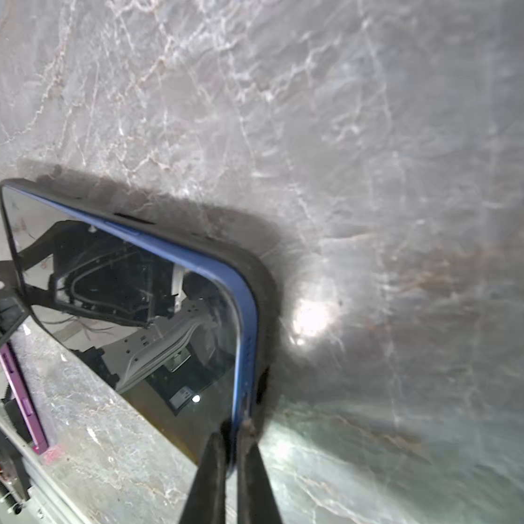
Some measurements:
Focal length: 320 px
Given that the purple phone case near (8, 360) won't move, must the blue-edged phone near (154, 299) go left or right to reach it?
Answer:
Left
Look at the purple phone case near (8, 360). Is the blue-edged phone near (154, 299) closer to the camera than that, or farther?
Answer:
Closer
